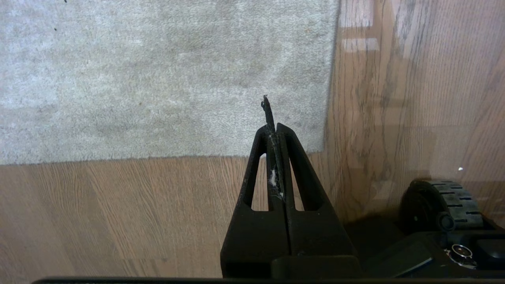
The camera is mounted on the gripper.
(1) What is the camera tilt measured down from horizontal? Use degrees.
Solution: ~66°
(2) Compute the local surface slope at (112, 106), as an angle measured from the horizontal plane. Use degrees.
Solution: ~2°
